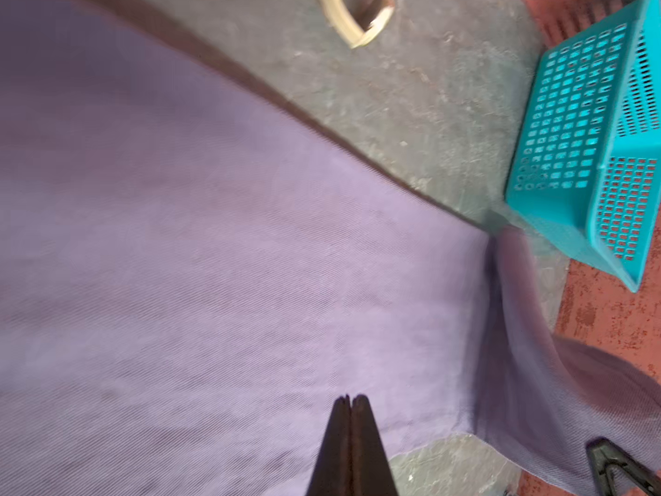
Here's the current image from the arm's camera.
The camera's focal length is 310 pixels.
The vector from the surface at (182, 349) to the surface at (246, 235) has a length of 2.6 in.
A straight line from the surface at (520, 141) to the surface at (413, 118) would be 7.8 in long.
The range from the camera to the surface at (246, 235) is 7.5 in.
The image puts the surface at (182, 349) at a depth of 7.1 in.
Measured from the camera, the surface at (299, 405) sits behind the surface at (263, 286) by 1.3 in.
The surface at (405, 455) lies at a distance from the surface at (299, 405) of about 7.0 in.
For the surface at (413, 118) versus the surface at (520, 141), closer to the camera is the surface at (413, 118).
The image puts the surface at (405, 455) at a depth of 13.4 in.
